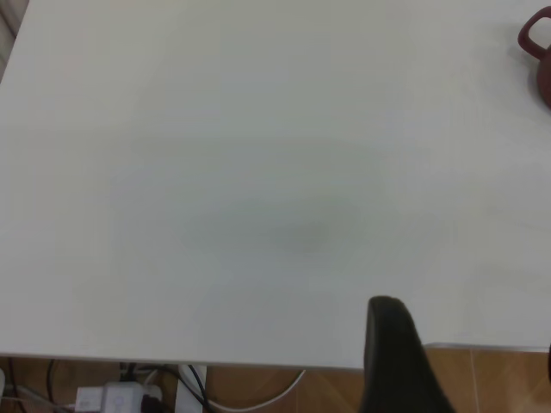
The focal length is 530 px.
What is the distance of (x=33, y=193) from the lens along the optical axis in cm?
51.7

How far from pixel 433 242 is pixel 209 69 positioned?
302mm

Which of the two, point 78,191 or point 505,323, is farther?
point 78,191

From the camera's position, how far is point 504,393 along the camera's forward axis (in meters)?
1.18

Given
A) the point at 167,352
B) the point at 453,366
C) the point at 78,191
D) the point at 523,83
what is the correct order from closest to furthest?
the point at 167,352 → the point at 78,191 → the point at 523,83 → the point at 453,366

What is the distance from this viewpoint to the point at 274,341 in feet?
1.50

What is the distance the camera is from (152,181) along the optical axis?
52.3 cm

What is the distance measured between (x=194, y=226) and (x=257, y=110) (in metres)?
0.15

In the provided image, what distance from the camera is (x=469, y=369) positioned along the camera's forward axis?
3.946ft

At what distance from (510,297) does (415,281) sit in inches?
3.31

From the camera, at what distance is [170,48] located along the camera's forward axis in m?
0.59

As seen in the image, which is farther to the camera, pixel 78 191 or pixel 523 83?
pixel 523 83

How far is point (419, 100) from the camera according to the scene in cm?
56.7

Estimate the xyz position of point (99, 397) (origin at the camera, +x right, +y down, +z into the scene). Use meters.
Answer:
(-0.358, 0.366, 1.050)

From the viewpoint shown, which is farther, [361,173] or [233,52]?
[233,52]

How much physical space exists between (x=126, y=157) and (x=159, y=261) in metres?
0.12

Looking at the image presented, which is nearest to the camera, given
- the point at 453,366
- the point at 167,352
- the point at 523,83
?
the point at 167,352

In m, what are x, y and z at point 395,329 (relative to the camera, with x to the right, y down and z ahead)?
(0.023, 0.023, 0.106)

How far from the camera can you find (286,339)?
460 mm

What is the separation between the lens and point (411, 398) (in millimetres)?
83

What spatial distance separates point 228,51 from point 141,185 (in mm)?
188

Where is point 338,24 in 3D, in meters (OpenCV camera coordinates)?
(0.066, -0.217, 0.611)

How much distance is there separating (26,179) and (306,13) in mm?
357
